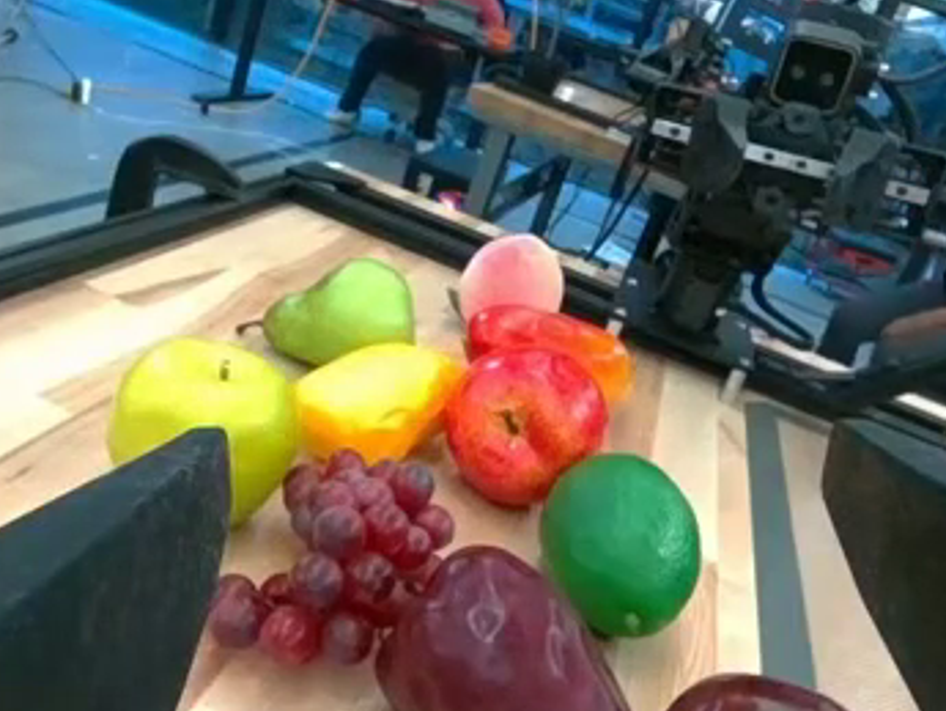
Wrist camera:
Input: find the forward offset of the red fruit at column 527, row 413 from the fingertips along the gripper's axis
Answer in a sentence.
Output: It's 11.6 in.
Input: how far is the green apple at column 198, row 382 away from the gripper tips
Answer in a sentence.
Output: The fingertips are 10.5 in from the green apple at column 198, row 382.
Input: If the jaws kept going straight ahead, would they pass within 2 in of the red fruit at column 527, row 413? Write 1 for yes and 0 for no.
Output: 0
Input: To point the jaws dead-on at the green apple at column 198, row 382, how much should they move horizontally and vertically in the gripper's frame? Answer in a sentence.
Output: Aligning the claw with the green apple at column 198, row 382 in the gripper frame takes 4.3 in left and 3.6 in down.
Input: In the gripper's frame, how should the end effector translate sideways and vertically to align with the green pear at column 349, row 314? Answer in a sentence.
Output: To line the gripper up with the green pear at column 349, row 314 in its own frame, it should move 2.6 in left and 4.6 in down.
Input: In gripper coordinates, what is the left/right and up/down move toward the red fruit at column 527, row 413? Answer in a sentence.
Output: To line the gripper up with the red fruit at column 527, row 413 in its own frame, it should move 1.1 in right and 5.5 in down.
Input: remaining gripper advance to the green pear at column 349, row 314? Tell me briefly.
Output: 14.8 in more.
